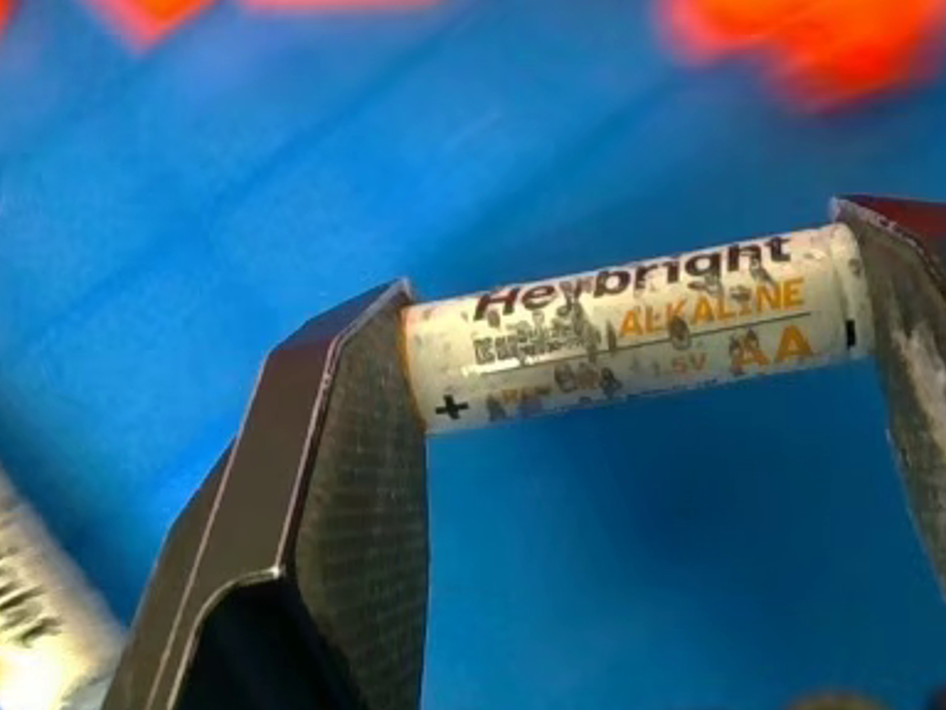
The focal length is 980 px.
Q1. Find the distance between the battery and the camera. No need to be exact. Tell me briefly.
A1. Approximately 10 cm.

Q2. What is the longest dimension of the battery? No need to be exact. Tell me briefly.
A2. Roughly 5 cm.

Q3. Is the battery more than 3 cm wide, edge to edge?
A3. no

